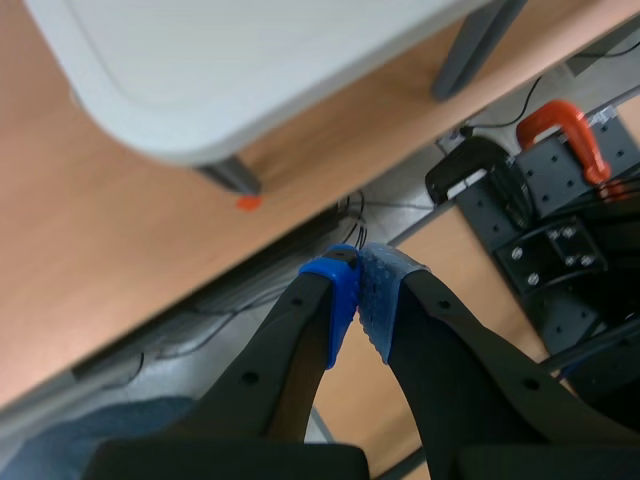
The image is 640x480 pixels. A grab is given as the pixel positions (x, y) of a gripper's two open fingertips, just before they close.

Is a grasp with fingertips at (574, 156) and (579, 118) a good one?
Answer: No

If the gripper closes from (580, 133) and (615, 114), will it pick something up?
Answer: No

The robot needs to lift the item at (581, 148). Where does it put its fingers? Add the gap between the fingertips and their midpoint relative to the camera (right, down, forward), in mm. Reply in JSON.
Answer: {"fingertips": [[558, 146], [594, 128]], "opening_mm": 40, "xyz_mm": [260, -114, 400]}

